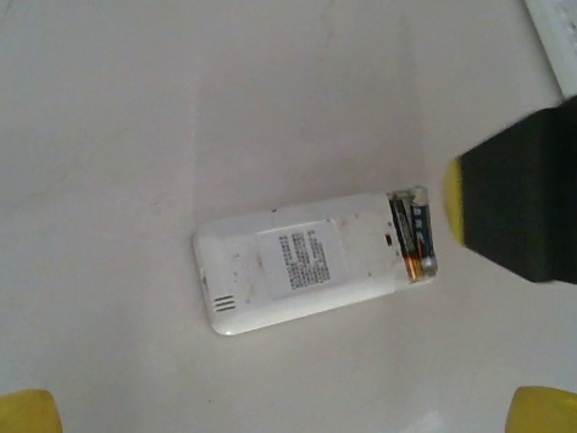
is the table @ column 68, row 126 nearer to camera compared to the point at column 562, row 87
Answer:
Yes
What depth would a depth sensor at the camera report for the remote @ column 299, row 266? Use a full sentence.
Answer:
Along the camera's viewing axis, the remote @ column 299, row 266 is 22 cm out.
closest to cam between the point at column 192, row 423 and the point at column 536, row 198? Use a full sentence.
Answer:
Measured from the camera, the closer of the point at column 192, row 423 and the point at column 536, row 198 is the point at column 536, row 198.
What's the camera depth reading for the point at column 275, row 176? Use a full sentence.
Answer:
The camera sees the point at column 275, row 176 at a depth of 25 cm.
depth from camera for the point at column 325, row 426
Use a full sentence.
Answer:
Seen from the camera, the point at column 325, row 426 lies at a depth of 23 cm.
